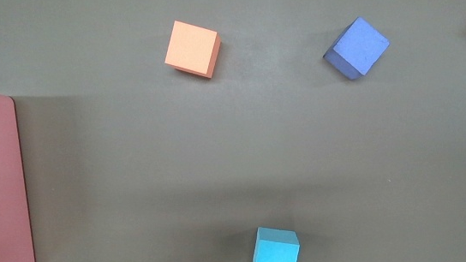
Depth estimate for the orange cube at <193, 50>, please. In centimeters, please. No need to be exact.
~45 cm
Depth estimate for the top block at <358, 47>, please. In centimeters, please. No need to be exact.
~45 cm
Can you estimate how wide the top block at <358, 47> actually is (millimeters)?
~75 mm
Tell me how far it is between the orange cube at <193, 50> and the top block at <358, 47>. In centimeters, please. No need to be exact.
~23 cm
